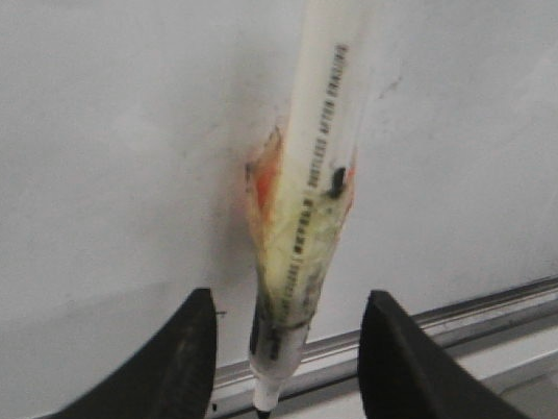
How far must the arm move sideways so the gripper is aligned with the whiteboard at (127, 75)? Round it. Best guess: 3 cm left.
